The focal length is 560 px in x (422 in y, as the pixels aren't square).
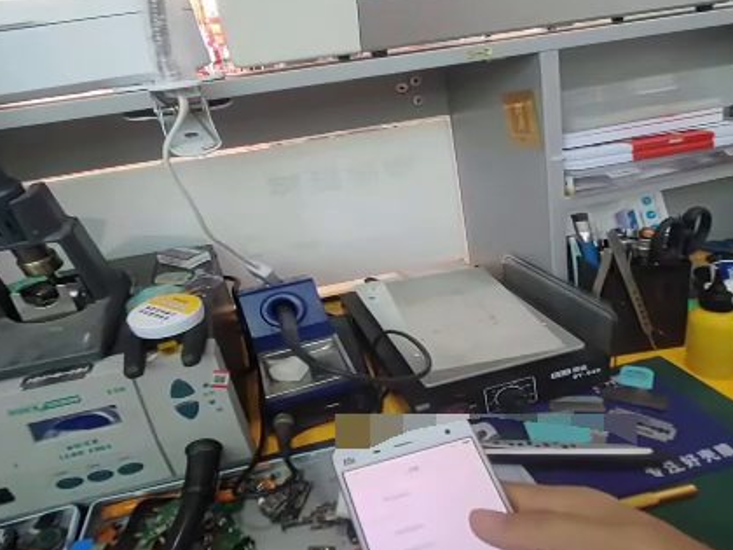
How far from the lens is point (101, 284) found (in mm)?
394

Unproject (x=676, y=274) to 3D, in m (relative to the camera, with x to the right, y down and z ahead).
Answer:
(0.248, -0.004, 0.466)

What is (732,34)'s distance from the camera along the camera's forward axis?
1.658 feet

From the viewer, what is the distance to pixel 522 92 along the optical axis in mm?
423

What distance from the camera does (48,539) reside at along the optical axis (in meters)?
0.38

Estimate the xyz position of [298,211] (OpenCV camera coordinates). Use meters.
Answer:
(-0.076, -0.094, 0.607)

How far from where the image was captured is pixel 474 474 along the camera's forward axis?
0.28 meters

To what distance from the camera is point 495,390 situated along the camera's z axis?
0.44 metres

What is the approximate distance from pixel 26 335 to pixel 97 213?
23.0 cm

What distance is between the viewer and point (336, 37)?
32.8 cm

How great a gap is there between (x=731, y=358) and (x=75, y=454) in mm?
473

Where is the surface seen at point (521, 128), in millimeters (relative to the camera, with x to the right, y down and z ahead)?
(129, -162, 448)

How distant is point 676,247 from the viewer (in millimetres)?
439

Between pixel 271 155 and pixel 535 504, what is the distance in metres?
0.44

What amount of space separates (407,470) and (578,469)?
0.575ft

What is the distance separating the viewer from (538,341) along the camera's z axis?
44.6cm
